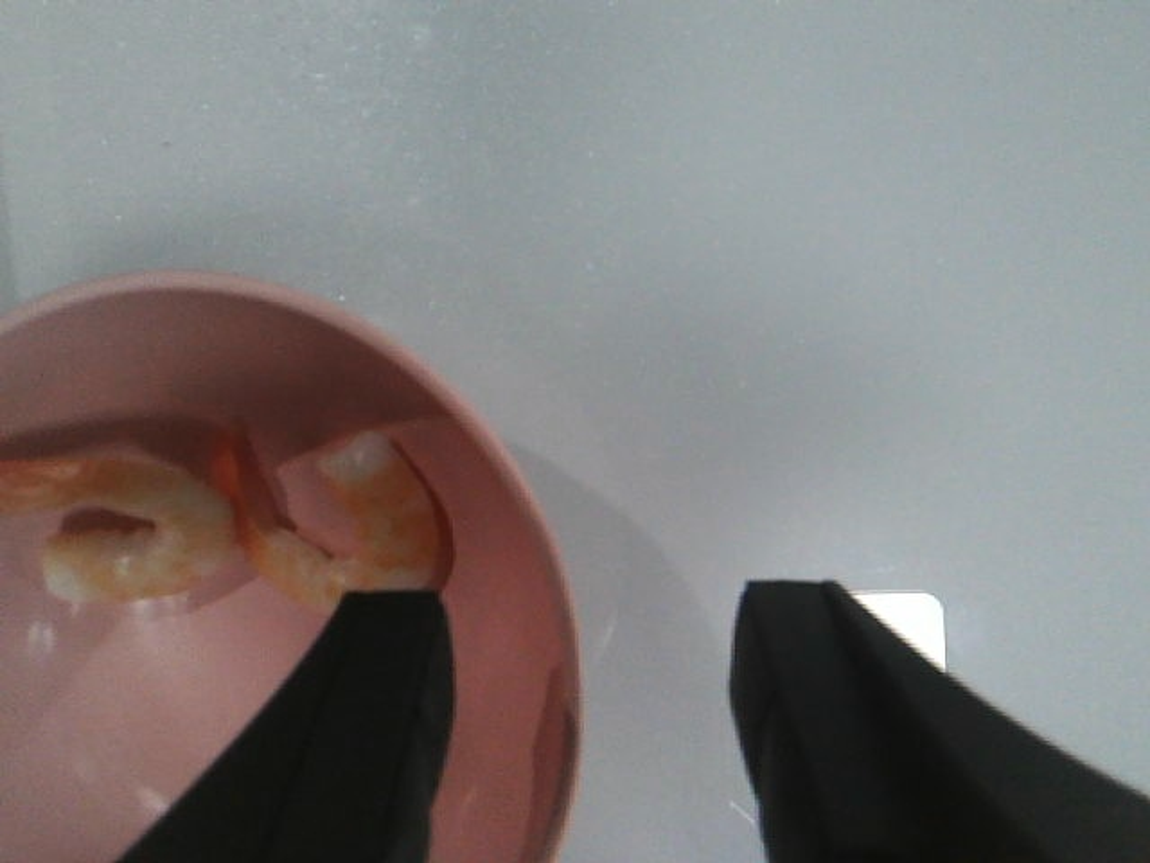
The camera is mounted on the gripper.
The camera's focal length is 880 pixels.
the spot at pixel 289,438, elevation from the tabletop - 2 cm.
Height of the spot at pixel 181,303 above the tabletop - 5 cm.
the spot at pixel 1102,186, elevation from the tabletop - 0 cm.
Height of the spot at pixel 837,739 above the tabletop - 12 cm.
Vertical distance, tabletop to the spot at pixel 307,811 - 12 cm.
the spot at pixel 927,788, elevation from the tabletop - 12 cm.
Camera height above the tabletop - 20 cm.
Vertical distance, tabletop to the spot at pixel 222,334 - 5 cm.
